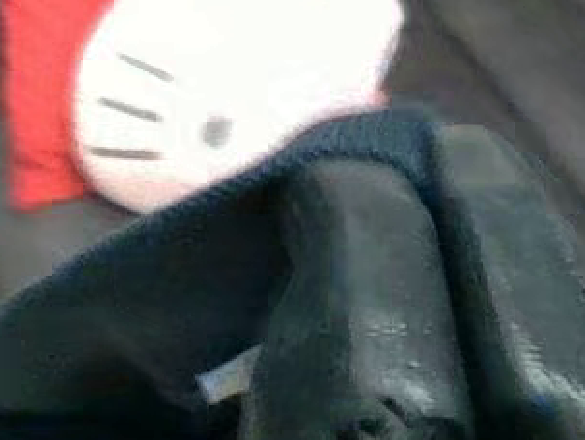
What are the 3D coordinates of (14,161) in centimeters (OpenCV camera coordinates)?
(-31.4, -6.6, 90.0)

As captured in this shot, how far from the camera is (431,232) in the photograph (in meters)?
0.072

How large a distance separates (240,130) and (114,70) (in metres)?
0.143

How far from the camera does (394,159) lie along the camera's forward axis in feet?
0.262

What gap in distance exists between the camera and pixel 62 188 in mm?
890

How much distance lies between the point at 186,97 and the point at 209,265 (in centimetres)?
73.9

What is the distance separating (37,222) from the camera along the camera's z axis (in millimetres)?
903

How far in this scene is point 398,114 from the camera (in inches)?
3.51

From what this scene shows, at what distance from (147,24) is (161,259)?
2.445 ft

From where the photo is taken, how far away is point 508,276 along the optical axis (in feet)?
0.212

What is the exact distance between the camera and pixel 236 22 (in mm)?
830

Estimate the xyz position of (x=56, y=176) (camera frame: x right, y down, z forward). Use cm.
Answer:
(-26.3, -4.8, 88.7)

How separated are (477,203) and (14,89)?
2.896 ft

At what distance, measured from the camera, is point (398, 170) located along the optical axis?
0.079 meters

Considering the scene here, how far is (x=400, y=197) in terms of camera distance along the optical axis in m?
0.074

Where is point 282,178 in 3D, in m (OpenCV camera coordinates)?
(-0.001, -0.004, 0.082)
